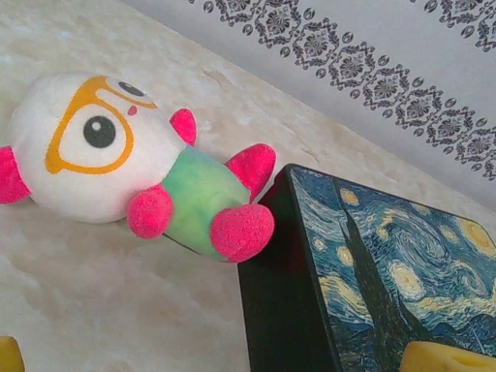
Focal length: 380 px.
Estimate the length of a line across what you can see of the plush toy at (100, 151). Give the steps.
Actual span ≈ 18.4 cm
Endpoints: (9, 128), (257, 193)
Apparent span = sqrt((257 - 9)^2 + (193 - 128)^2) = 256 px
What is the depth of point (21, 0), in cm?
40.7
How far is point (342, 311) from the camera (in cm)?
22.5
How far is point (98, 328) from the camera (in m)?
0.244
